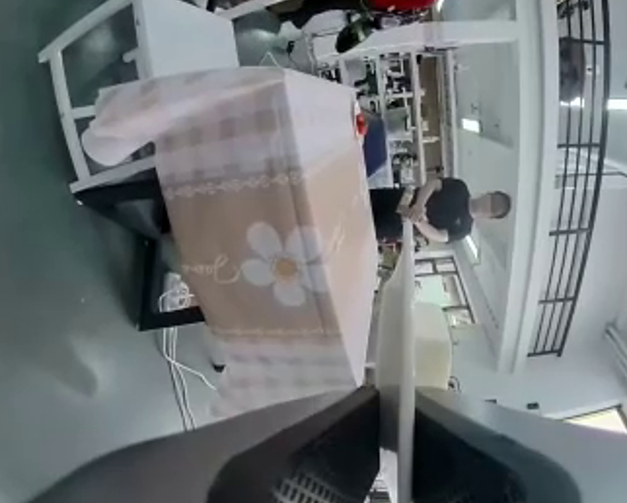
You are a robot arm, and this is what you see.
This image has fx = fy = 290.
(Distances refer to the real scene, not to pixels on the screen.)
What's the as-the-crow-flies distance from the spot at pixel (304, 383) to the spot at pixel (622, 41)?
about 497 centimeters
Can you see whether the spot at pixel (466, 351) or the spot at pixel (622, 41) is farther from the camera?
the spot at pixel (466, 351)
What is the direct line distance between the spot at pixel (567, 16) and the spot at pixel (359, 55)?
about 246 centimeters
